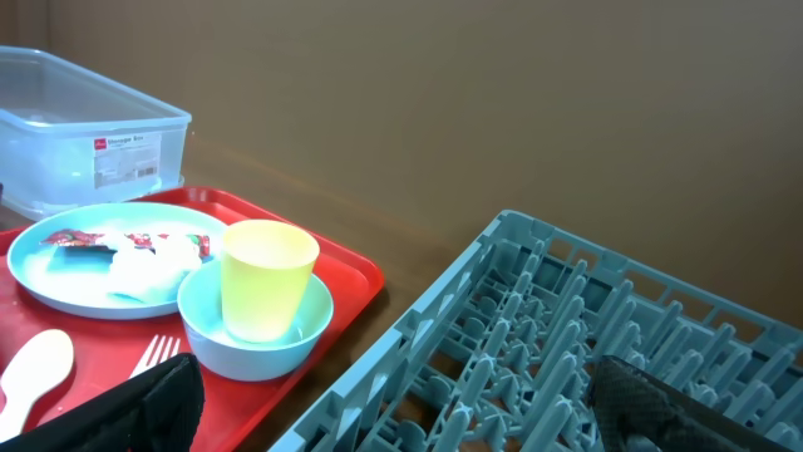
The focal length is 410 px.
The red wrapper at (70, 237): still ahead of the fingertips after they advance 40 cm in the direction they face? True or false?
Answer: false
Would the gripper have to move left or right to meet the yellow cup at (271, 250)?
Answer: left
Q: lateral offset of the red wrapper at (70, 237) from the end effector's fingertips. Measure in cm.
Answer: 30.8 cm left
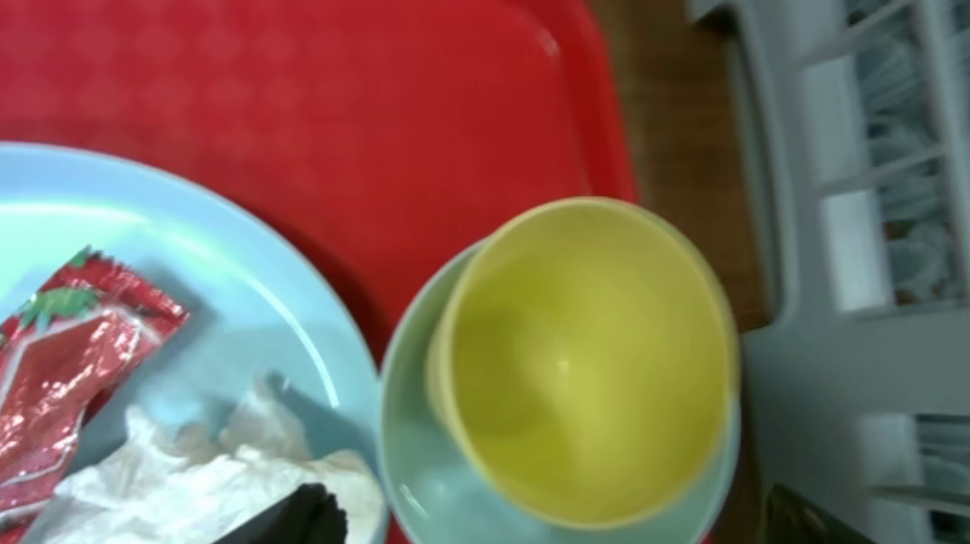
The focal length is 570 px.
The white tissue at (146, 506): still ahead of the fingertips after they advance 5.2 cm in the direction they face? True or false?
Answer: false
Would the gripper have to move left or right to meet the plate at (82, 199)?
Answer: left
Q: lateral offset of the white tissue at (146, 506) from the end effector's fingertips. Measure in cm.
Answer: 9.6 cm left
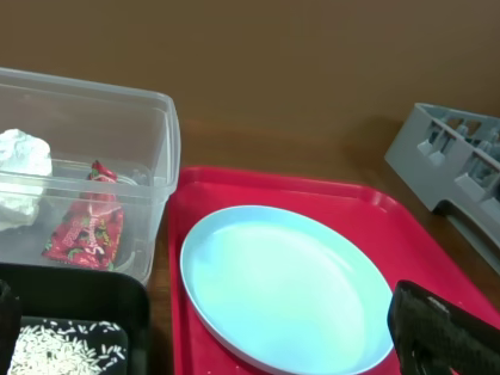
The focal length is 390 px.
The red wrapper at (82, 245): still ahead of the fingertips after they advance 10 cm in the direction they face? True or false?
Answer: true
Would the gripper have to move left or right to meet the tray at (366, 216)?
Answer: right
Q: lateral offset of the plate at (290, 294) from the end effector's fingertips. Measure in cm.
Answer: 7.5 cm right
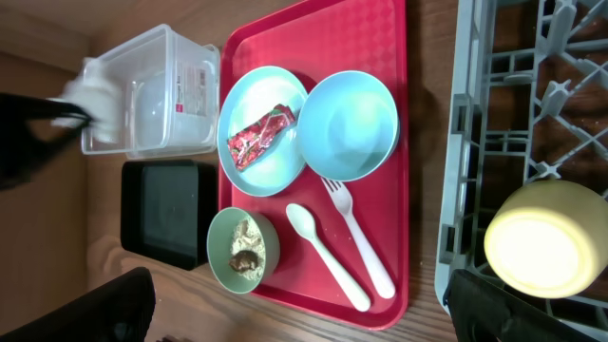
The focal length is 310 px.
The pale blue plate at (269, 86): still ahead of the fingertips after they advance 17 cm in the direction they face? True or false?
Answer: true
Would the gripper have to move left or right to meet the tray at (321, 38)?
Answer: right
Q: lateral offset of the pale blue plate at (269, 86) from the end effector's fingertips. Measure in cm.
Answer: 4.9 cm left
